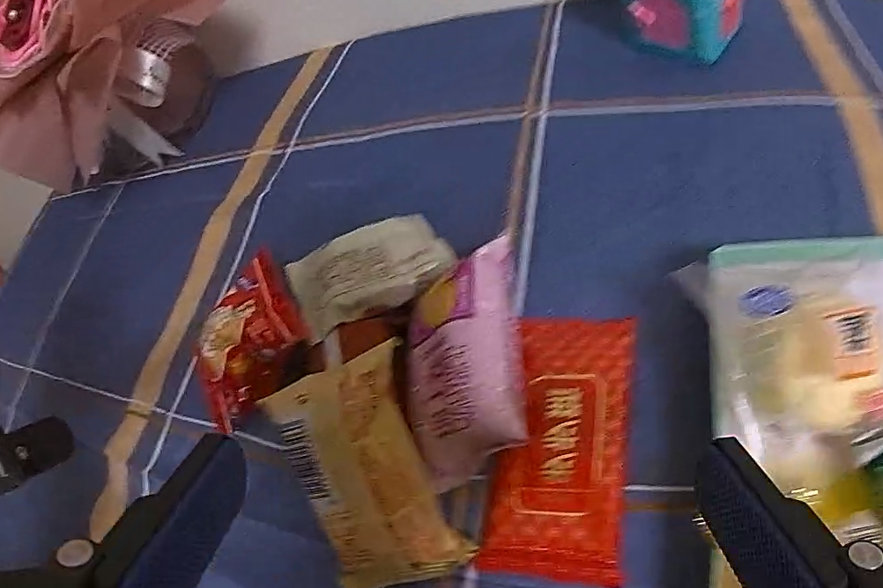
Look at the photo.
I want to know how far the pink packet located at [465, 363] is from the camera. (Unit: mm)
202 millimetres
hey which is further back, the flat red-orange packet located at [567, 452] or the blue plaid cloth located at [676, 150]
The blue plaid cloth
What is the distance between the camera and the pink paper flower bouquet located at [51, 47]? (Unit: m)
0.288 metres
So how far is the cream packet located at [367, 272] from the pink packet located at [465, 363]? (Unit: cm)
8.7 centimetres
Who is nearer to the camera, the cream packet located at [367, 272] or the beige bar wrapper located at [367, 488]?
The beige bar wrapper
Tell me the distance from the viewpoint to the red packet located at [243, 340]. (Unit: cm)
25.1 centimetres
